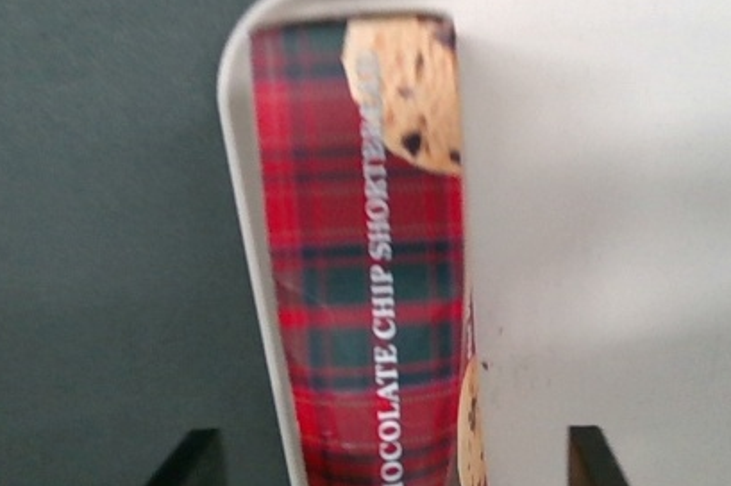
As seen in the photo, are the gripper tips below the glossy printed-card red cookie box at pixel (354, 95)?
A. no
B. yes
B.
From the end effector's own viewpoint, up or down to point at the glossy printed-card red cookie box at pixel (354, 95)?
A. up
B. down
A.
